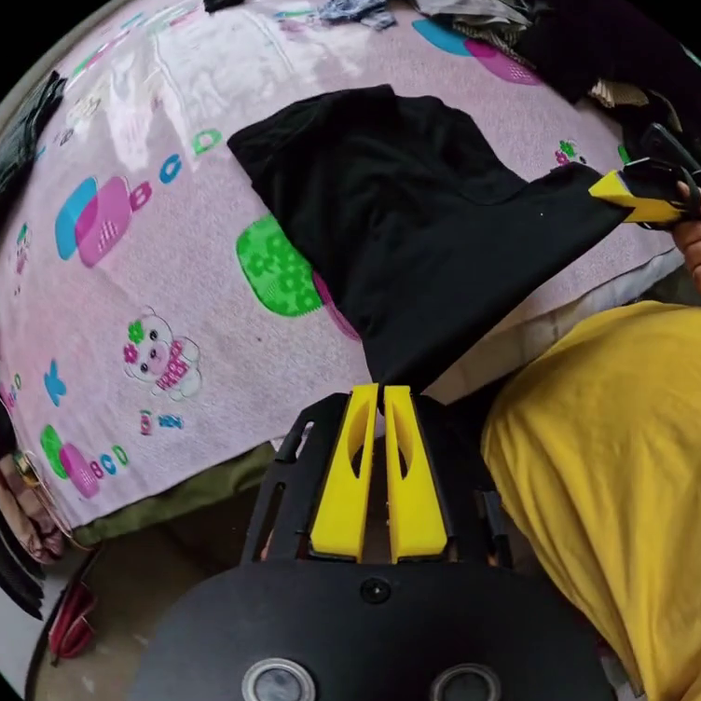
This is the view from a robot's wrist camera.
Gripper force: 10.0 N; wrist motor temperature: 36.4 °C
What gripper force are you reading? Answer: My gripper force reads 10.0 N.
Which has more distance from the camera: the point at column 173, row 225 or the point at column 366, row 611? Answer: The point at column 173, row 225
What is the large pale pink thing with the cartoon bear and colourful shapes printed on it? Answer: It looks like a patterned sheet or cover spread over a flat surface.
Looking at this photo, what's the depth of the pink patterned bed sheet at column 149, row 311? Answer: 37.3 cm
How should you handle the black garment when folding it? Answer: Grip its edges gently and keep it flat.
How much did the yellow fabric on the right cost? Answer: I can't tell its price from a photo.
